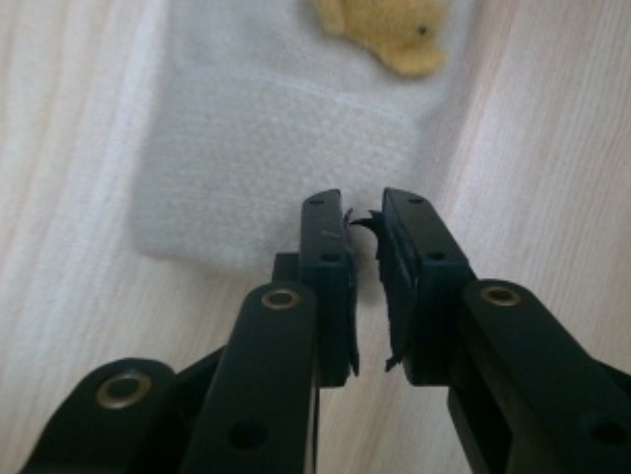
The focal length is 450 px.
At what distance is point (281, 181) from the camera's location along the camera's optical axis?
5.35 inches

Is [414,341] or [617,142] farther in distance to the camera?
[617,142]

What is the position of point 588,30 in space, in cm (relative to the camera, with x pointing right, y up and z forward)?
(10.3, 7.8, 16.5)

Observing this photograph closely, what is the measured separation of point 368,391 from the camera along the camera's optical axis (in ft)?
0.49

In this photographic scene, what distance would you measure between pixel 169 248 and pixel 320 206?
0.180 ft

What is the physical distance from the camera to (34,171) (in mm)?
152

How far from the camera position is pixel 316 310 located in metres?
0.07

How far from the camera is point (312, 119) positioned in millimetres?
137

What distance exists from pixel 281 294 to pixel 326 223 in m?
0.02

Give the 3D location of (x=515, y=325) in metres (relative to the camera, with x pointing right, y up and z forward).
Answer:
(0.031, -0.013, 0.067)

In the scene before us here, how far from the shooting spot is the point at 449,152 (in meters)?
0.16

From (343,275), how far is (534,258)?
103mm

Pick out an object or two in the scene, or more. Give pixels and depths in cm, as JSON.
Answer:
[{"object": "sock", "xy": [277, 144], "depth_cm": 13.6}]

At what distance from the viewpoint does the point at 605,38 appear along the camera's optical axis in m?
0.17

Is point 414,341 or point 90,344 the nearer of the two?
point 414,341

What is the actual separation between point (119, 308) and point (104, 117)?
0.07 m

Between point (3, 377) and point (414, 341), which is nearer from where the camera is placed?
point (414, 341)

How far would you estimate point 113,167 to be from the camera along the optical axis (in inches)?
6.03
